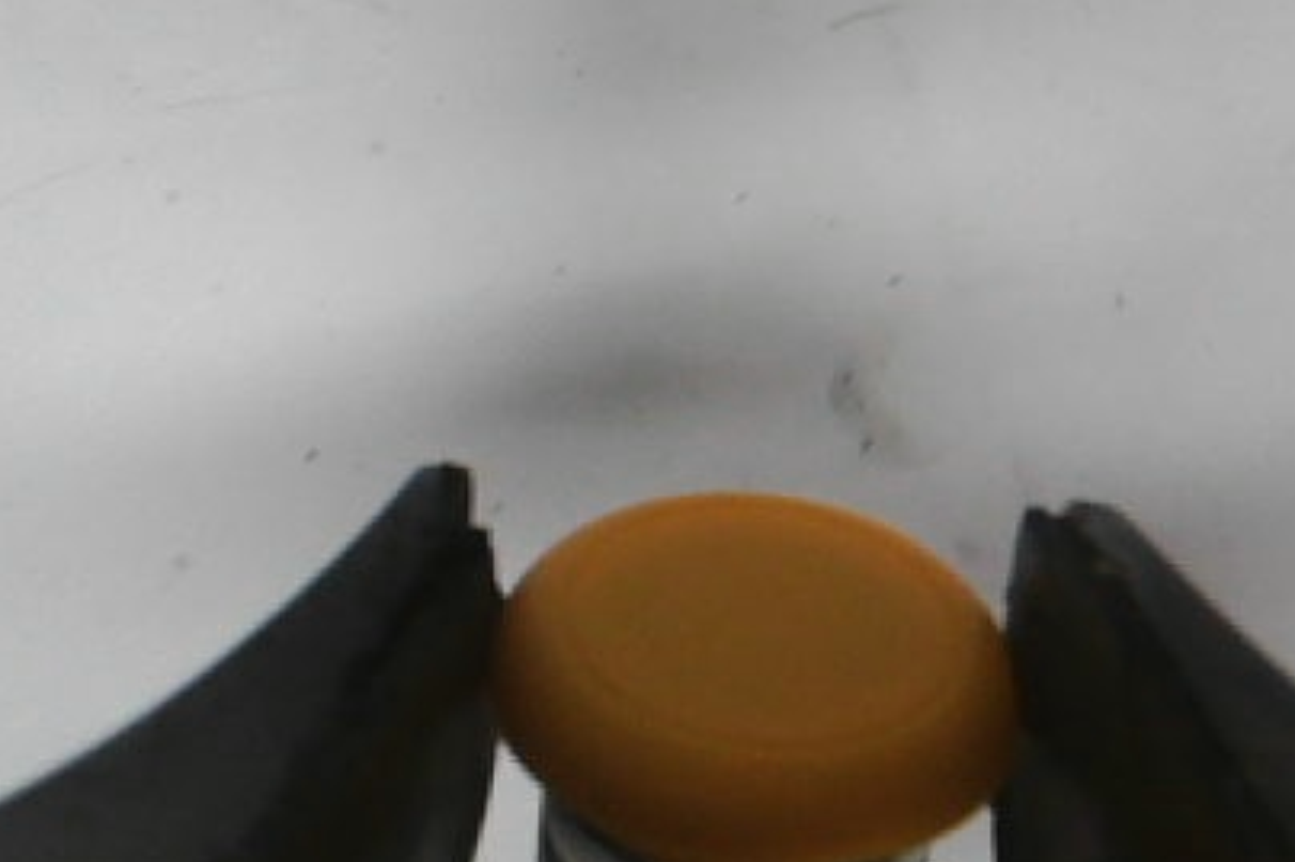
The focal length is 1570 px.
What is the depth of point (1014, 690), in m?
0.11
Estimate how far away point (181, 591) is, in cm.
20.4
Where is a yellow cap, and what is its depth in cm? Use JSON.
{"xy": [751, 684], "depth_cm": 10.6}
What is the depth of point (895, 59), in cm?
20.2
